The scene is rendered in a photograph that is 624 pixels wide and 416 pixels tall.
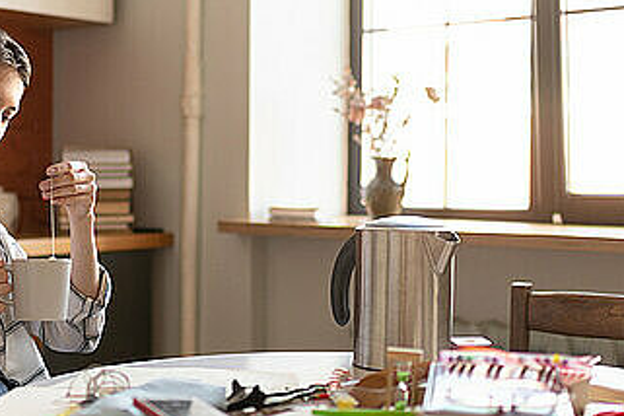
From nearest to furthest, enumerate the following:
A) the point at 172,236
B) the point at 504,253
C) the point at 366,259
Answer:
the point at 366,259 < the point at 504,253 < the point at 172,236

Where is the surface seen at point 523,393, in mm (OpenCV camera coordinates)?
(224, 197, 1270)

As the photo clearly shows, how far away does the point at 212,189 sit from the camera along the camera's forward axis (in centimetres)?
340

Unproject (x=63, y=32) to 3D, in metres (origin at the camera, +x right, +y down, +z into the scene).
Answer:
(-0.79, -0.56, 3.74)

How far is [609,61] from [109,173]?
141 cm

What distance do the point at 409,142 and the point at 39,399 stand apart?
2.12 m

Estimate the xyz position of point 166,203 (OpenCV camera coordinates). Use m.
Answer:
(-0.43, -0.01, 3.49)

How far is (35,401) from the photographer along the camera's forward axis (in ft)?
4.69

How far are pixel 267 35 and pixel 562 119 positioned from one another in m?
0.84

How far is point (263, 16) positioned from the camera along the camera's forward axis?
131 inches

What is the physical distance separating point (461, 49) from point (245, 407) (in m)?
2.15

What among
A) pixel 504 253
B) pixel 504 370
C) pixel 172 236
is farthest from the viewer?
pixel 172 236

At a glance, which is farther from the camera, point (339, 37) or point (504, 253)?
point (339, 37)

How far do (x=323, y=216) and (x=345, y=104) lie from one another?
34cm

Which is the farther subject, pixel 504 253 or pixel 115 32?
pixel 115 32

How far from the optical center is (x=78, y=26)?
11.9 feet

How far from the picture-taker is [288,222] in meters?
3.20

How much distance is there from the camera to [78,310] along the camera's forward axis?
2.04m

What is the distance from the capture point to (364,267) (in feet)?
5.48

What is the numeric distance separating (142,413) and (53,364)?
193cm

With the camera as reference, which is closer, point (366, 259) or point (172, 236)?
point (366, 259)

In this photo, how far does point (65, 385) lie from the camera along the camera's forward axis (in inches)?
60.3

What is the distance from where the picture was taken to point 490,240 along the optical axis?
2.79 metres
